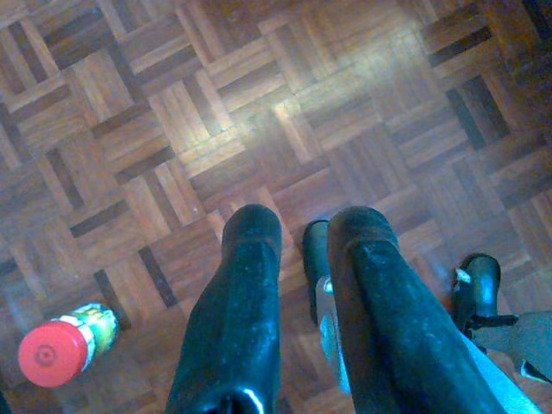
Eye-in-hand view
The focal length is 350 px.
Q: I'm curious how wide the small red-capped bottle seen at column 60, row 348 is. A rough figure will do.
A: 10 cm
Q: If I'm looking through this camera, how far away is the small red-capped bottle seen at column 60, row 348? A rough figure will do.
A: 55 cm
